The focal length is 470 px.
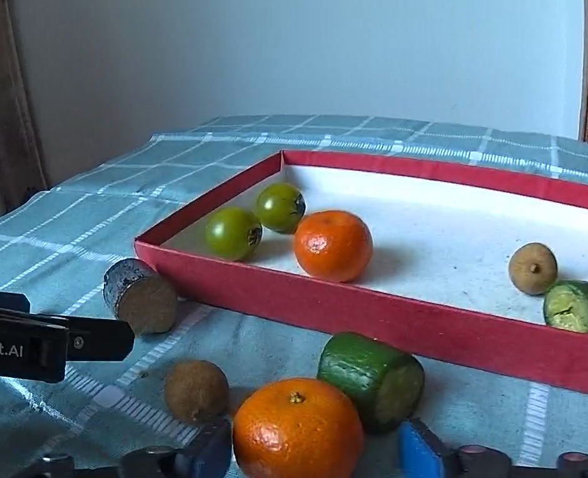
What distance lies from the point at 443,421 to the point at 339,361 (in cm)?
5.0

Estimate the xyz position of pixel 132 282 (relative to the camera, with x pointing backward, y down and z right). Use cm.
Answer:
(-22.9, 2.0, -8.3)

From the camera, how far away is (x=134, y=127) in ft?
3.406

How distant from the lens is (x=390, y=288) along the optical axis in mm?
257

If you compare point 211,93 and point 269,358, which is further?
point 211,93

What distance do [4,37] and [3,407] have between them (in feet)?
3.596

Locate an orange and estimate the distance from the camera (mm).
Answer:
(299, 437), 131 mm

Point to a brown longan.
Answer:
(196, 390)

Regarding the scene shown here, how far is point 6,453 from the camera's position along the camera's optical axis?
16.5cm

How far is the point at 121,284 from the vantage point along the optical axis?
9.10 inches

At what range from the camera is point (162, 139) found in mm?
692

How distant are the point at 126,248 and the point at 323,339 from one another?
0.196 metres

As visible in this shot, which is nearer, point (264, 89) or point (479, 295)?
point (479, 295)

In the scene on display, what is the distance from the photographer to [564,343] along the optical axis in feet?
0.530

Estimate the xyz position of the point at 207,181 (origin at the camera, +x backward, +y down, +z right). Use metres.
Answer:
(-0.467, -0.059, -0.087)

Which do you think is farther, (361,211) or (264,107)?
(264,107)

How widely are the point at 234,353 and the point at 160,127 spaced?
904mm

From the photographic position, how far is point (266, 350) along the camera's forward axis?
0.222 m

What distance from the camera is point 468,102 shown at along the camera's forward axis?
33.23 inches
